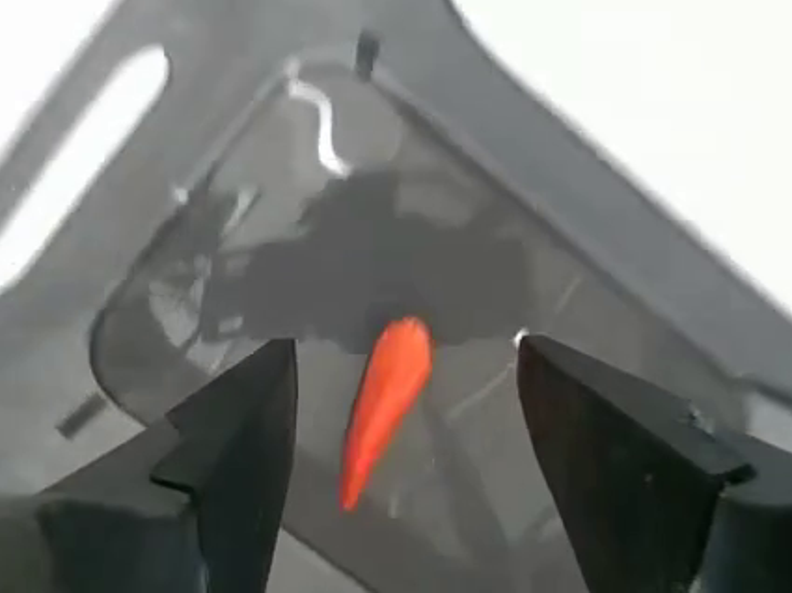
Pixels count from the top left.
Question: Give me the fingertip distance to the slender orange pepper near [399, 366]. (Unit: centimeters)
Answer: 5.8 cm

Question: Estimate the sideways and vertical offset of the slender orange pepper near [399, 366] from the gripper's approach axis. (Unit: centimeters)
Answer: right: 0.4 cm; down: 2.8 cm

